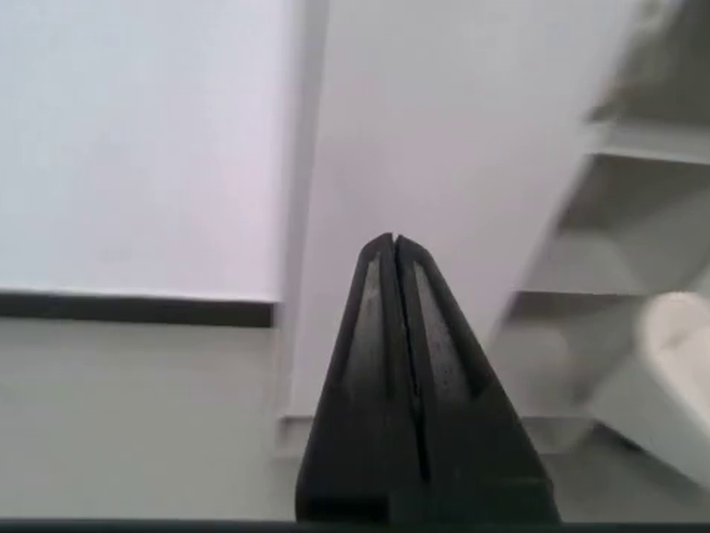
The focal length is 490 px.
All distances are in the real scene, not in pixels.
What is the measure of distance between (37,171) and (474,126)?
45.8cm

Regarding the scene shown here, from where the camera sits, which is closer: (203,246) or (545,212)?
(545,212)

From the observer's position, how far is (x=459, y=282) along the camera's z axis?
0.386m

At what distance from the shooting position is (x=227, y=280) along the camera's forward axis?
2.027 feet

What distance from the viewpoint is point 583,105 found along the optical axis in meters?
0.312

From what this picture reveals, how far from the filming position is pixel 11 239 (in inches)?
21.24

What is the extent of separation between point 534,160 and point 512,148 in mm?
21

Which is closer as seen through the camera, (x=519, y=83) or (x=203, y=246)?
(x=519, y=83)

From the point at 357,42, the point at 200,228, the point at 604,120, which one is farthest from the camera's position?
the point at 200,228

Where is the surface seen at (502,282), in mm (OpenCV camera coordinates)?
(120, 13, 394)

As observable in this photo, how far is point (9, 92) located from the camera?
458mm

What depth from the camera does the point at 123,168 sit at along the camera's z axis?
1.690ft

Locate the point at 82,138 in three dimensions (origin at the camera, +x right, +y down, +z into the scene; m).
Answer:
(-0.283, -0.132, 0.492)

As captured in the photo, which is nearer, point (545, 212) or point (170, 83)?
point (545, 212)

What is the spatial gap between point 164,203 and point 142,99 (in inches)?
4.54

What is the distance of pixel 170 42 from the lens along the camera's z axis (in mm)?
458

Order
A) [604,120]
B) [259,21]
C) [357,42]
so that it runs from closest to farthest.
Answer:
[357,42] → [604,120] → [259,21]

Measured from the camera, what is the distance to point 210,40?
0.462 meters

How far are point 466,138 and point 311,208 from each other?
11.1 centimetres

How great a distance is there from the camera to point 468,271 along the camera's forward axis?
0.380 metres

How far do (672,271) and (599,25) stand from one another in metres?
0.302

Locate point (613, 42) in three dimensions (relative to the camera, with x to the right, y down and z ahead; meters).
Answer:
(0.157, -0.137, 0.292)

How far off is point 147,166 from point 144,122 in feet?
0.159
